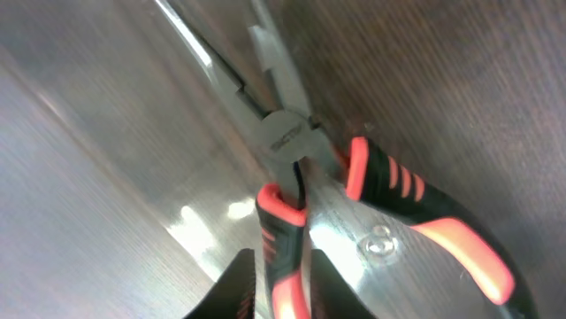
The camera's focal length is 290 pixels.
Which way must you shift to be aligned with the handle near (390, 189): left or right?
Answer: Right, as far as I can tell.
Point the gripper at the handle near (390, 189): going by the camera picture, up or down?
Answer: Shift up, then it points at the handle near (390, 189).
